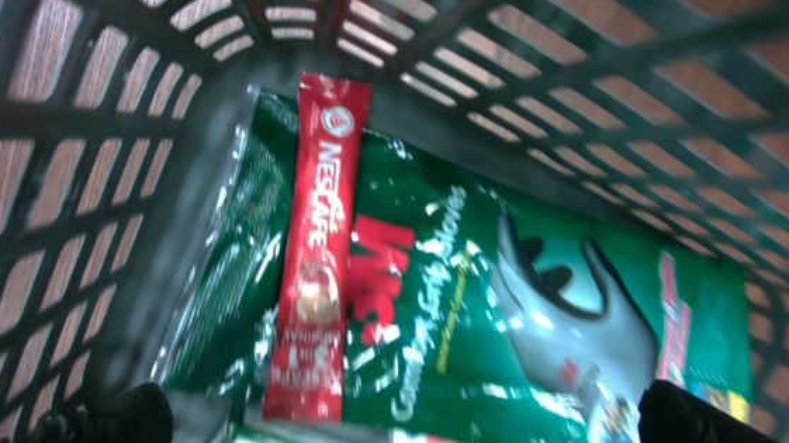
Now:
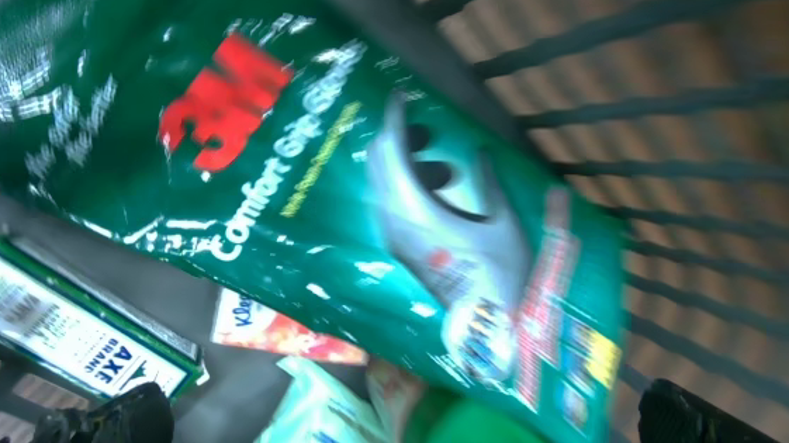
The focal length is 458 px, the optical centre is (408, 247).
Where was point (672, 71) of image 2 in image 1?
[775, 211]
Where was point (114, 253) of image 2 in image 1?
hidden
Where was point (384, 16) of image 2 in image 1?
[473, 152]
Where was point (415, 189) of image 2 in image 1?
[537, 303]
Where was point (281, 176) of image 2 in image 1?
[429, 331]
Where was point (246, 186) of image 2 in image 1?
[405, 351]
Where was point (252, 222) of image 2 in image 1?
[417, 388]
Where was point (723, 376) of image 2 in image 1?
out of view
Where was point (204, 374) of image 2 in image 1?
out of view
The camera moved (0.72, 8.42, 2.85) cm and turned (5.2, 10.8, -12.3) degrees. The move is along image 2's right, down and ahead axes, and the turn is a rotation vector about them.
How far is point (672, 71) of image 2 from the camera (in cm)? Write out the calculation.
Match in image 1: (775, 211)
Lens distortion: small
Without the rotation = (775, 211) rotated by (-5.2, -10.8, 12.3) degrees = (647, 316)
Shift in y = 316 - 71 = 245 px
Pixels from centre = 316 - 247 = 69 px
Depth = (focal length * move down - pixels from centre * move ahead) / shift = (458 * 8.42 - 69 * 2.85) / 245 = (3856.36 - 196.65) / 245 = 3659.71 / 245 = 14.9 cm
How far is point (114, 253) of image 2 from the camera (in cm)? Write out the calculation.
Match in image 1: hidden, so can't triangulate
Estimated depth ~ 20.0 cm
